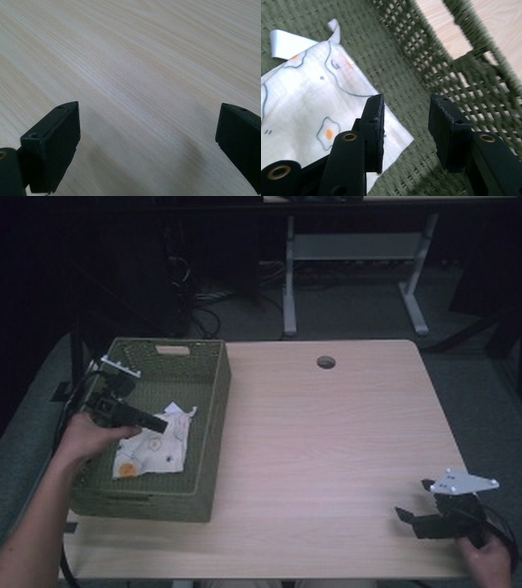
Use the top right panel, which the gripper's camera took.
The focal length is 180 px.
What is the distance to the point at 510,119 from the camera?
0.524 ft

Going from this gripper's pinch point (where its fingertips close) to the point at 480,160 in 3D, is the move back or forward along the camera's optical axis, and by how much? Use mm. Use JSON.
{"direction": "back", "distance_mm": 53}

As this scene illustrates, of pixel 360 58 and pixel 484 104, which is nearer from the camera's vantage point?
pixel 484 104

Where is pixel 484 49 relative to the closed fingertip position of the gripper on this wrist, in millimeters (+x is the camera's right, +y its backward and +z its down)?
(65, -28, -47)

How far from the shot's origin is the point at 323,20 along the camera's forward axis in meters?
0.21

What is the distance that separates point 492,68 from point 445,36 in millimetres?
151

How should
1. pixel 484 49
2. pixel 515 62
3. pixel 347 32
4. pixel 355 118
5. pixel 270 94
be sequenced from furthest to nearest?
pixel 515 62
pixel 347 32
pixel 355 118
pixel 270 94
pixel 484 49

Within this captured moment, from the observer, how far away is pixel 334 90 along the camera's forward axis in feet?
0.63

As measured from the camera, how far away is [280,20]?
0.19 metres

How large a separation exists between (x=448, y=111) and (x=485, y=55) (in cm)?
8.9

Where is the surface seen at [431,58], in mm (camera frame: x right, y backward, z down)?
(45, -202, -45)

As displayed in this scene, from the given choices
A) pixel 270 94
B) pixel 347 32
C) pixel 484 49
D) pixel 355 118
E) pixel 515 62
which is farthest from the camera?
pixel 515 62

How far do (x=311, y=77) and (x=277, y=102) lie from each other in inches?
1.56

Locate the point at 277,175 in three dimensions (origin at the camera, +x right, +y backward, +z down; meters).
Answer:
(-0.036, -0.055, 0.024)

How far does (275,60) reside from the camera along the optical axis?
185mm

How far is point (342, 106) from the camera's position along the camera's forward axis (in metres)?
0.19

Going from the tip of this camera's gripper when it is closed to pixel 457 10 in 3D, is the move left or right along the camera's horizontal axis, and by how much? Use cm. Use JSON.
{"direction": "right", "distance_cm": 4.3}

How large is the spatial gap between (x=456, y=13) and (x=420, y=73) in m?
0.10

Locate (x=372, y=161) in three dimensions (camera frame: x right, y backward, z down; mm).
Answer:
(-8, -77, 28)

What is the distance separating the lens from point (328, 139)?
183mm

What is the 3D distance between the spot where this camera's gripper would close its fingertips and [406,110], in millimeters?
113

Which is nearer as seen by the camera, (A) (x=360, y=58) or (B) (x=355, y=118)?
(B) (x=355, y=118)

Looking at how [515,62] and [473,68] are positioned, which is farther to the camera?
[515,62]

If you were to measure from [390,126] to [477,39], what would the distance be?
0.12 meters

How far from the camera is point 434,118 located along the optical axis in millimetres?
96

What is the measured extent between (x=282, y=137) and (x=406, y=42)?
0.17 meters

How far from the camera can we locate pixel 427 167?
0.22 m
